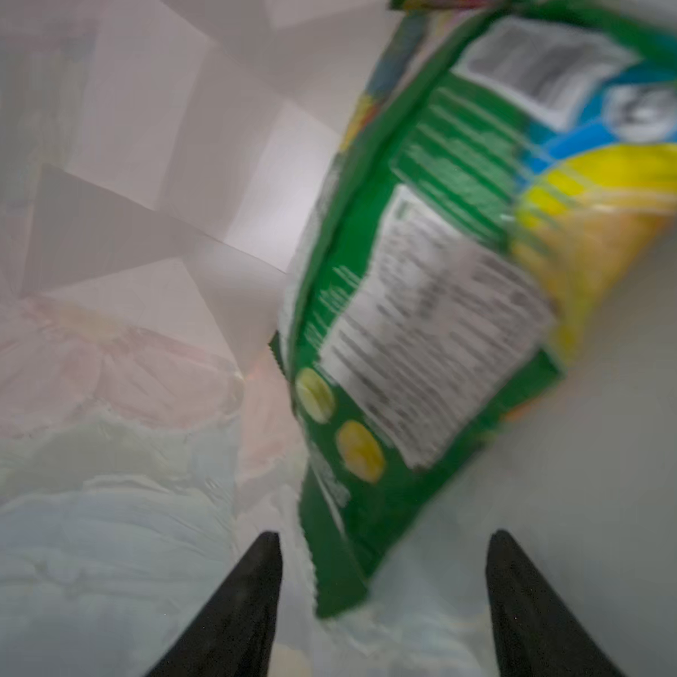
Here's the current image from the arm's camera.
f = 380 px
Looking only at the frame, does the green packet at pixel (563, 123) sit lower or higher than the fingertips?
Higher
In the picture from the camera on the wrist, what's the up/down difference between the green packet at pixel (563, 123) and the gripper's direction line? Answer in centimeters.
Up: 8.8 centimeters
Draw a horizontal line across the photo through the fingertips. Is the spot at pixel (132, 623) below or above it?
Below
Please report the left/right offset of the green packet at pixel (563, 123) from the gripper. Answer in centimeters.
Right: 3.6 centimeters
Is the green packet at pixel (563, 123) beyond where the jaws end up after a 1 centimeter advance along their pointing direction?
Yes
